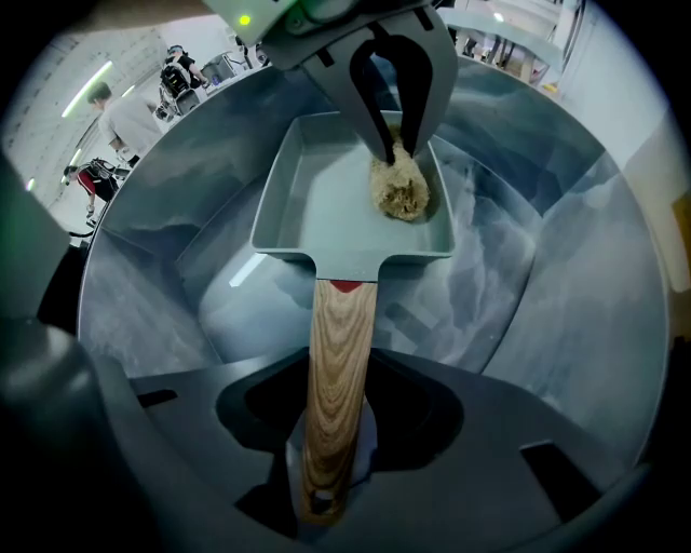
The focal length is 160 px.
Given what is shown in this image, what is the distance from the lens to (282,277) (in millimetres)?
149

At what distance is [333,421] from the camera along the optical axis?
70mm

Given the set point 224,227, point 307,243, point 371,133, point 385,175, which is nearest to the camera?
point 371,133

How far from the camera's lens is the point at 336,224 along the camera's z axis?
0.15 meters

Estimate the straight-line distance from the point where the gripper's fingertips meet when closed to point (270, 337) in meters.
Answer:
0.07

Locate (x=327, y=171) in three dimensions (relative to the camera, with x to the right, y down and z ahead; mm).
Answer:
(-18, -120, 177)

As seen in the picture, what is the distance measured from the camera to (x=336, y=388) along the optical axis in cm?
8.0

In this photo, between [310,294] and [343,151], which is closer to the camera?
[310,294]

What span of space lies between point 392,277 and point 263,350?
133 mm

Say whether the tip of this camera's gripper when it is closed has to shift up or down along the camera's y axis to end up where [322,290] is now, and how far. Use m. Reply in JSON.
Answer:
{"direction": "up", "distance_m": 0.042}

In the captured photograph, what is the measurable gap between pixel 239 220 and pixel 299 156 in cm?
11.5

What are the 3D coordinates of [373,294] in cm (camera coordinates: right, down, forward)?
(1.8, 1.3, 9.6)

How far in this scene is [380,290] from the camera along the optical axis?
0.448ft

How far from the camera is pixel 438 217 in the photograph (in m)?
0.13

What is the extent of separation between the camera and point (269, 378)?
0.183 feet

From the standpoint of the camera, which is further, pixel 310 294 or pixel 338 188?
pixel 338 188

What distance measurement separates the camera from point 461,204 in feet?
0.50

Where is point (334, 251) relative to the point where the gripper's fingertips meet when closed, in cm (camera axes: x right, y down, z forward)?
(0.1, -6.7, 0.5)

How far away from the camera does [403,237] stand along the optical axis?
0.14m

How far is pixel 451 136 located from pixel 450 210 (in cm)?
17.4

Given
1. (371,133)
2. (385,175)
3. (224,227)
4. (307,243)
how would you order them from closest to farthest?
1. (371,133)
2. (385,175)
3. (307,243)
4. (224,227)

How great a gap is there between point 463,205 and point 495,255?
0.06 meters

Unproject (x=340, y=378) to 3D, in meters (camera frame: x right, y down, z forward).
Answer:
(-0.001, 0.060, 0.082)

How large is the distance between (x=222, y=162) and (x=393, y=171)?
192mm

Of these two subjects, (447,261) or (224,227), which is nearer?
(447,261)

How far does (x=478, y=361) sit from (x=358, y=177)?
0.22 m

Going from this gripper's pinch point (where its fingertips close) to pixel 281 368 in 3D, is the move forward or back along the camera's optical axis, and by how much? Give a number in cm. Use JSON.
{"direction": "back", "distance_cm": 4.2}
